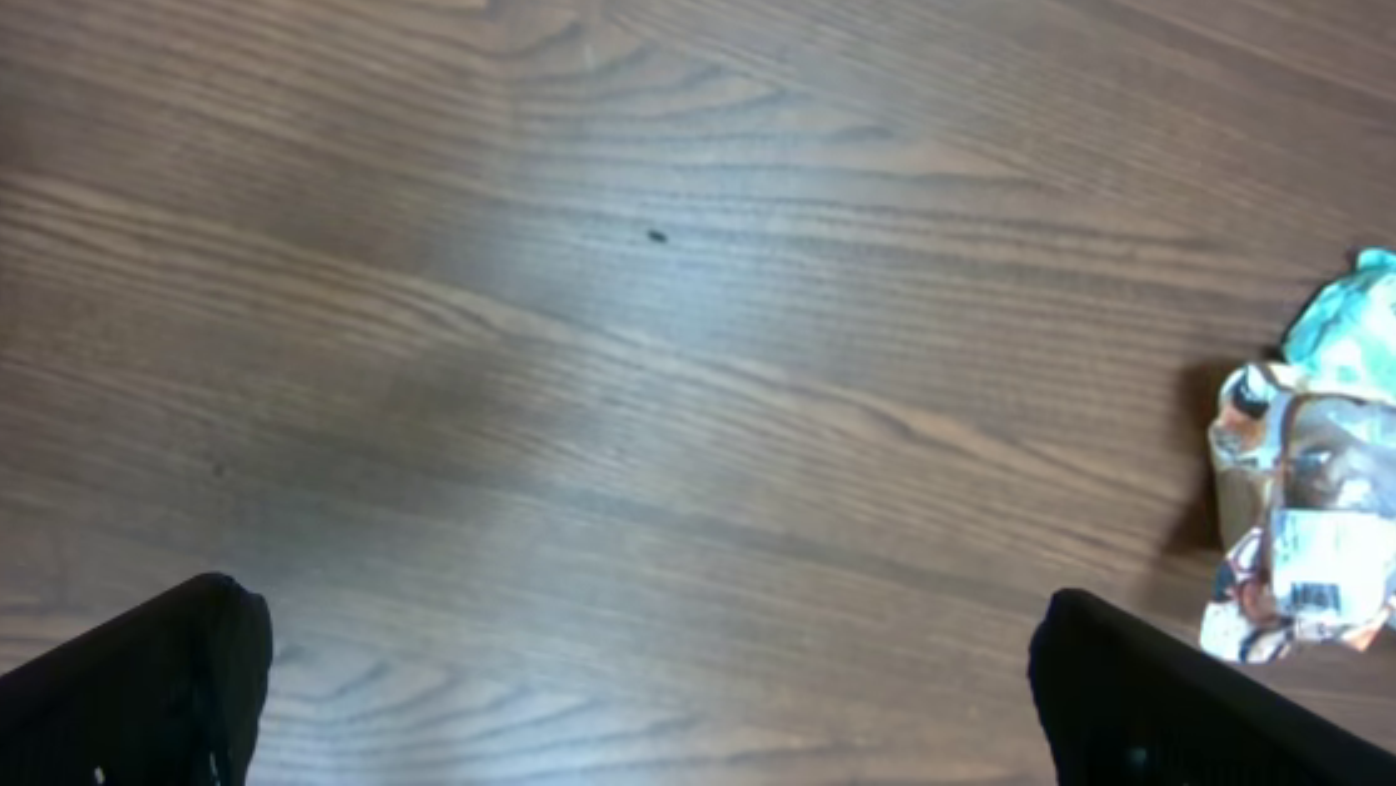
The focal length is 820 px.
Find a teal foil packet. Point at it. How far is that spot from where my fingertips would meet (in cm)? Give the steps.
Where the fingertips would meet: at (635, 626), depth ≈ 9.5 cm
Teal foil packet: at (1359, 339), depth ≈ 39.6 cm
Forward = object depth − fingertip depth = 39.6 − 9.5 = 30.1 cm
Right of the fingertips ≈ 35.3 cm
Down from the fingertips ≈ -3.3 cm
Distance = √(forward² + right² + down²) = √(30.1² + 35.3² + (-3.3)²) = 46.5 cm
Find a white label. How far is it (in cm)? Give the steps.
Position in the image: (1332, 546)
Opposite edges: (1335, 511), (1335, 624)
Size in the image = 624 − 511 = 113 px
Physical size ≈ 4.9 cm
Depth = focal length × physical size / size in the image = 820 × 4.9 / 113 = 35.6 cm
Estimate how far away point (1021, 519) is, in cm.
39.4
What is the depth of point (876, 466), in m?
0.379
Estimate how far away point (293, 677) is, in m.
0.341
